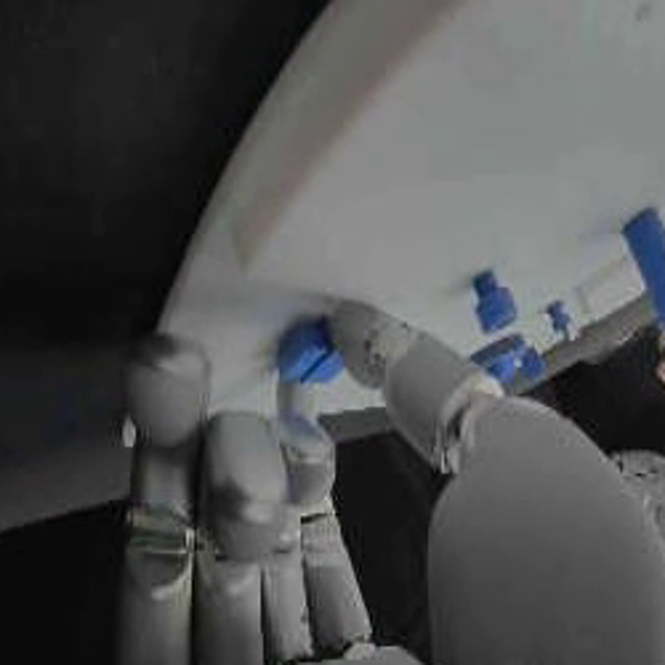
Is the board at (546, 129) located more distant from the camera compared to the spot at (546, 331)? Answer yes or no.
no
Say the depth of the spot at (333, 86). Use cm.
Estimated at 5.2 centimetres.
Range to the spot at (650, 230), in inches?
About 4.0 inches from the camera.
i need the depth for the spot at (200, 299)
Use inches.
Depth: 3.6 inches.
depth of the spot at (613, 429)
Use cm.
The depth is 208.7 centimetres.
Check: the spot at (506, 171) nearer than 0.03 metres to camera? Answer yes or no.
no
